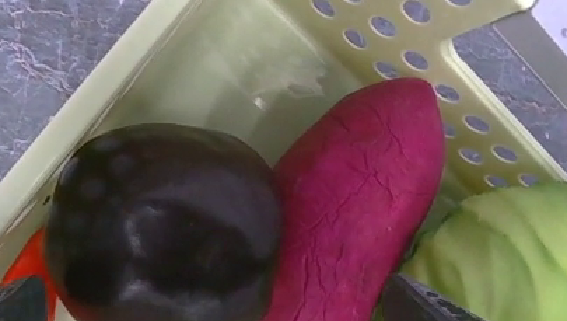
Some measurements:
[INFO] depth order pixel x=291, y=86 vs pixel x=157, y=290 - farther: pixel x=291, y=86
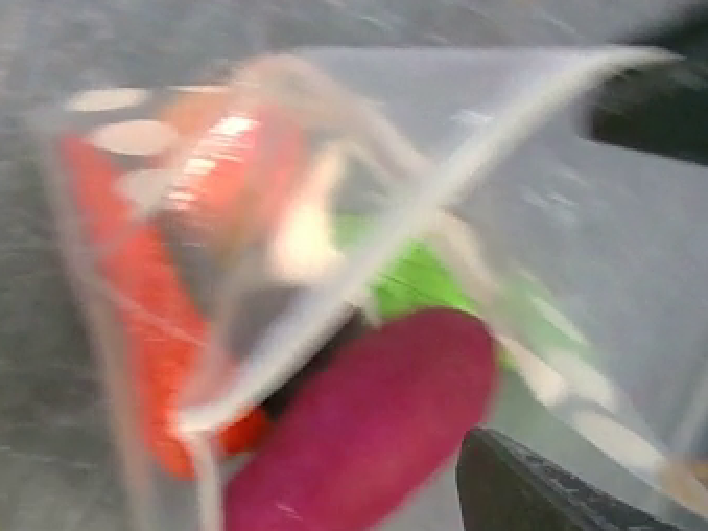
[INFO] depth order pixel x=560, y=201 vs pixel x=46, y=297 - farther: pixel x=560, y=201
